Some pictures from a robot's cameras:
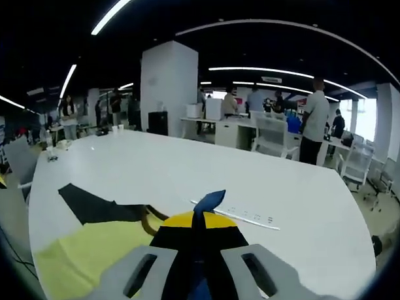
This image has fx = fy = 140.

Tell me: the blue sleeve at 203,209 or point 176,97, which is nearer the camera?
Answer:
blue sleeve at 203,209
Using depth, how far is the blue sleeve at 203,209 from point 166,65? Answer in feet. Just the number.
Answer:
10.1
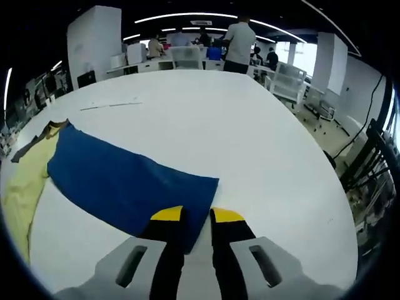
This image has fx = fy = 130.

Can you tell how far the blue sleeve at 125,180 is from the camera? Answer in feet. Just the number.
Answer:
0.5
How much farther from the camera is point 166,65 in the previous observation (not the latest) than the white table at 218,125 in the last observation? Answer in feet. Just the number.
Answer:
7.4
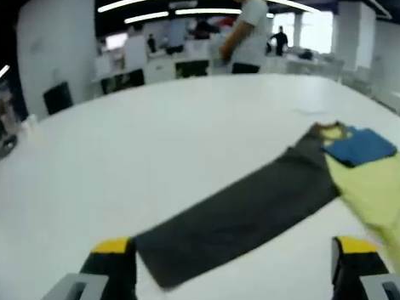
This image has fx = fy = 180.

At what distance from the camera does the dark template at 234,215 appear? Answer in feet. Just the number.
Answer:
0.8
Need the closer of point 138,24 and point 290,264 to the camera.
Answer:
point 290,264
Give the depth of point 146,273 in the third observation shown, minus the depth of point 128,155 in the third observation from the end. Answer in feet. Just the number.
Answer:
-1.9
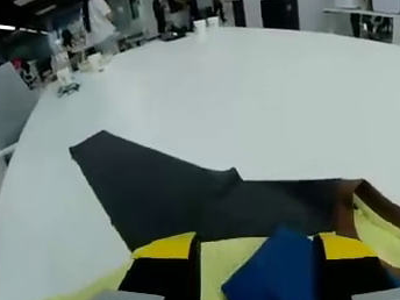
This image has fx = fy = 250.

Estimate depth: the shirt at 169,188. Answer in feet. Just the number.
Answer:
1.0
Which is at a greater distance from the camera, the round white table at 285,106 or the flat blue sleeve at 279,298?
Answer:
round white table
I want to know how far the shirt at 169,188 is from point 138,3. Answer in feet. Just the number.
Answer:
20.3
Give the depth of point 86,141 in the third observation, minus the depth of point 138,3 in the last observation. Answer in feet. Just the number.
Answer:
-15.2
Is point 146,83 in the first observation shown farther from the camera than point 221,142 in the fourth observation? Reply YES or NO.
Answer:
YES
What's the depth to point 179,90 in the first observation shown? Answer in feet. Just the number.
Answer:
9.3
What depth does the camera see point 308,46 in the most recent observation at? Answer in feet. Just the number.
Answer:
2.2
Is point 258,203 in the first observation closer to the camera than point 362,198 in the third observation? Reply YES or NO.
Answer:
NO
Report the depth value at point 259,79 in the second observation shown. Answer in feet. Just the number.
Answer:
10.3
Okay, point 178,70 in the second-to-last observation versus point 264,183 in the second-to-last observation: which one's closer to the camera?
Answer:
point 264,183 in the second-to-last observation
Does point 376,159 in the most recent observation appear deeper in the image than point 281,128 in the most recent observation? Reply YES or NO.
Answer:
NO
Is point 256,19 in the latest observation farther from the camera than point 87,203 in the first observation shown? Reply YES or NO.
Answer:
YES
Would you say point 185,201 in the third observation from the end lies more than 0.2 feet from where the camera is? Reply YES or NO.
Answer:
YES
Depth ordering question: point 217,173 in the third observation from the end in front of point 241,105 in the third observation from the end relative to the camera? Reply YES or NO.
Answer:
YES
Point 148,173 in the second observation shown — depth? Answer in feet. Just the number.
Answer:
0.5
